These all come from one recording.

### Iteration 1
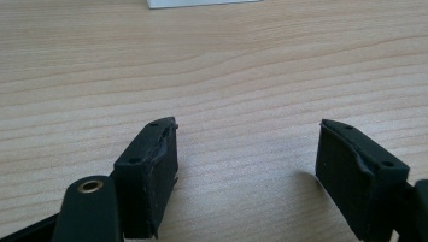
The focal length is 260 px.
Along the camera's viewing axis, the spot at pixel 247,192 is 103 mm out.
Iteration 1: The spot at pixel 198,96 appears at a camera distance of 131 mm.
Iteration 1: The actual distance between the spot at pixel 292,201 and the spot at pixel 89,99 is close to 104 mm.

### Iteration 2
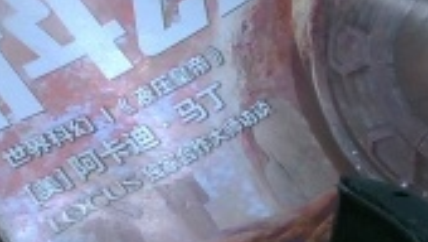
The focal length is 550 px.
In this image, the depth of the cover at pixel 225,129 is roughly 116 mm.

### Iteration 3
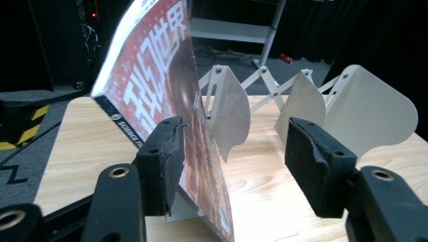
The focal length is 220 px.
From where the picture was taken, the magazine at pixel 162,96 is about 177 mm away.

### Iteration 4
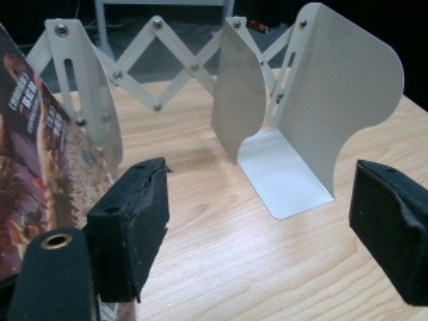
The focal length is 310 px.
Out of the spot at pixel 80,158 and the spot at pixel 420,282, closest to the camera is the spot at pixel 420,282.
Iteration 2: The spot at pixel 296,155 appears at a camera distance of 118 mm.
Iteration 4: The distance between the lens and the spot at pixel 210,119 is 422 mm.
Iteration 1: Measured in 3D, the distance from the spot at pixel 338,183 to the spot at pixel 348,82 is 79 mm.
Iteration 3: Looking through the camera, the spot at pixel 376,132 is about 345 mm away.
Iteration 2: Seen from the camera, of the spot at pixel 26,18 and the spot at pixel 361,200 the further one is the spot at pixel 26,18.
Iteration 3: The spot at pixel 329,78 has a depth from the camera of 1513 mm.
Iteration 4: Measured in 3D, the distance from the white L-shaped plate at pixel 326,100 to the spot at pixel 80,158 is 257 mm.
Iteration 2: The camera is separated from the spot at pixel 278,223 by 106 mm.
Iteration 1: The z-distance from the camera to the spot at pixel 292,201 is 101 mm.
